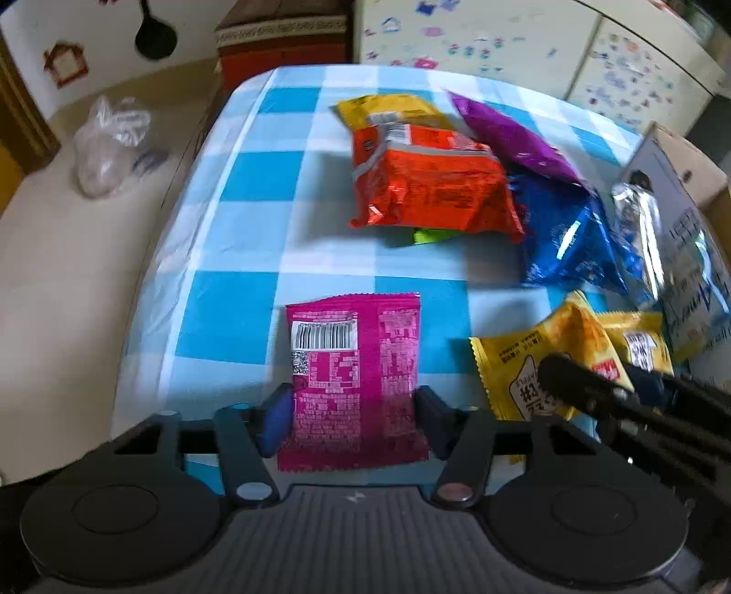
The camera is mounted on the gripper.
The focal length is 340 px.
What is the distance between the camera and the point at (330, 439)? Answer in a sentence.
Relative to the camera, the point at (330, 439) sits at a depth of 141mm.

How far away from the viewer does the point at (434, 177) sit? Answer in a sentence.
The picture puts the point at (434, 177) at a depth of 162mm.

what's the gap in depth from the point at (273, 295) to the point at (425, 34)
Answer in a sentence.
Along the optical axis, the point at (425, 34) lies beyond the point at (273, 295) by 75mm.

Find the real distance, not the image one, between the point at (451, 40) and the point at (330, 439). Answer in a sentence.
A straight line from the point at (451, 40) to the point at (330, 439) would be 383mm long.

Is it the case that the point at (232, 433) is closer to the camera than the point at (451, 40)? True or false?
True

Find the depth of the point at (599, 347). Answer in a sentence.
The camera sees the point at (599, 347) at a depth of 131mm.

